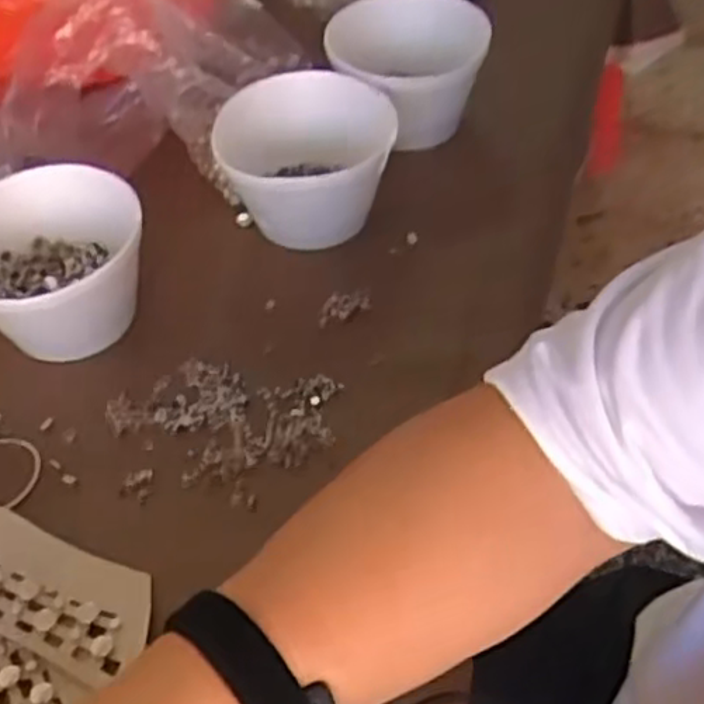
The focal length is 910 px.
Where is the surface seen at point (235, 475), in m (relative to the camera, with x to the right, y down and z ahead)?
(-0.070, 0.075, 0.548)

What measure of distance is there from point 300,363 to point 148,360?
103mm

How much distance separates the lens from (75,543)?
514 mm

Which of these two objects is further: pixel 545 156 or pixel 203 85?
pixel 545 156

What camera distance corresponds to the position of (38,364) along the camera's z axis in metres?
0.616

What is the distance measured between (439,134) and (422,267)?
158 millimetres

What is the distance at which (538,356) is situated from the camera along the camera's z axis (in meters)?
0.370

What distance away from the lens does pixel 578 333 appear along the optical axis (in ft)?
1.194

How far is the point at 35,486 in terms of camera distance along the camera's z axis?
0.539 m

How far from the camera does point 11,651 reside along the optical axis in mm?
474

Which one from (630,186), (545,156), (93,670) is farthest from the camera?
(630,186)

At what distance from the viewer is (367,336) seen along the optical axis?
1.984ft

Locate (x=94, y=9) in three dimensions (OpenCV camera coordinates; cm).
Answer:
(-19.8, -26.4, 69.3)

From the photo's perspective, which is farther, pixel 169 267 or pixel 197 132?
pixel 197 132

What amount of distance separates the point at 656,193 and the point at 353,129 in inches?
44.39

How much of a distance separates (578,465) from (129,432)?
31.1cm

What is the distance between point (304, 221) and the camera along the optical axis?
0.629 m

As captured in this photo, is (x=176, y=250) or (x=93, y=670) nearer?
(x=93, y=670)

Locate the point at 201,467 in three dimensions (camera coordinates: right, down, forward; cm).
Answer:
(-9.1, 7.0, 55.1)

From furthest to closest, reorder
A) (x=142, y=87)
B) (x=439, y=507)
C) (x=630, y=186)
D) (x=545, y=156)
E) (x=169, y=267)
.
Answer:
(x=630, y=186), (x=545, y=156), (x=142, y=87), (x=169, y=267), (x=439, y=507)

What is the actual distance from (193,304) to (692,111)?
147.9 centimetres

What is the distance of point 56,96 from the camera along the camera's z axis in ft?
2.349

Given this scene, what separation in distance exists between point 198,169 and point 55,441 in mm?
271
